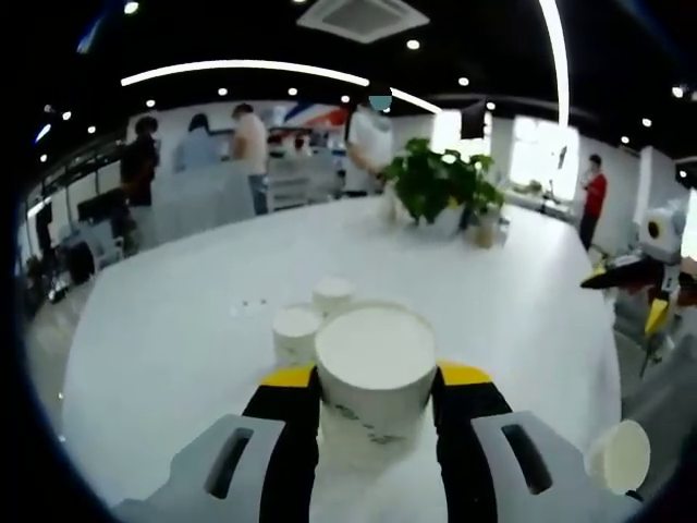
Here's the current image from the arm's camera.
line length the surface at <191, 333> to the surface at <232, 250> - 35.2 centimeters
less depth (the surface at <199, 191> vs the surface at <191, 333>) - the surface at <191, 333>
the surface at <232, 250> depth from viewpoint - 57.6 centimeters
nearest to cam (the surface at <211, 205>|the surface at <351, 391>) - the surface at <351, 391>
camera depth of the surface at <276, 168> - 207.2 centimeters
lens-to-surface at <247, 414> distance - 6.1 centimeters
real distance the surface at <351, 391> to the surface at <276, 168> - 244.7 centimeters
